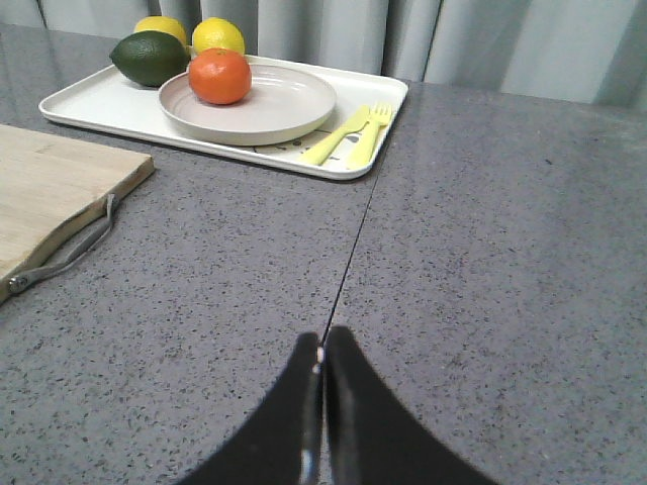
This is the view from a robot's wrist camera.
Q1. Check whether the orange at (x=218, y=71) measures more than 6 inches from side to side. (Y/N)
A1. N

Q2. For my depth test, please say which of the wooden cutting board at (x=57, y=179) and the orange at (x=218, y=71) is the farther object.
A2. orange

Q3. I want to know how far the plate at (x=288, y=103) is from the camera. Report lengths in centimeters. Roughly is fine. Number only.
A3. 61

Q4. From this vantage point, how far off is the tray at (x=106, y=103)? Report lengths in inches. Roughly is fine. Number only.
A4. 23

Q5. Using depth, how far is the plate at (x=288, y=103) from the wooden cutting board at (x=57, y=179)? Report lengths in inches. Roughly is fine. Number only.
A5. 11

